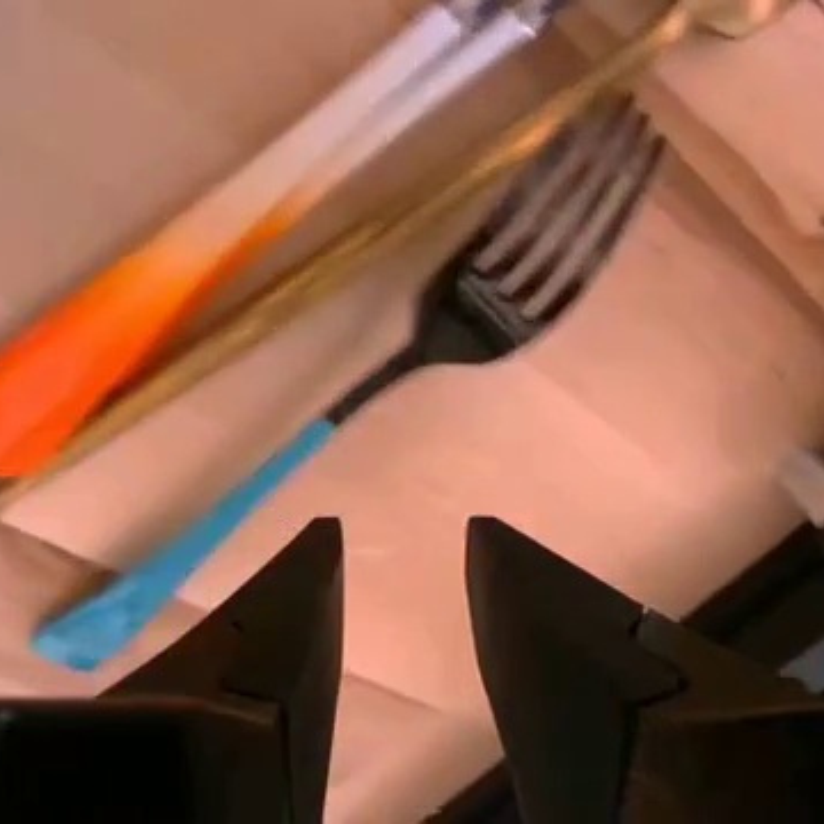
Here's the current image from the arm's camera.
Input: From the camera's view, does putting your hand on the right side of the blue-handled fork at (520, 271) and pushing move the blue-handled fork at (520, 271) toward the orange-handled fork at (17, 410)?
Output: yes
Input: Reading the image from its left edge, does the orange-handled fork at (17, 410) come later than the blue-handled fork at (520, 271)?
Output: no
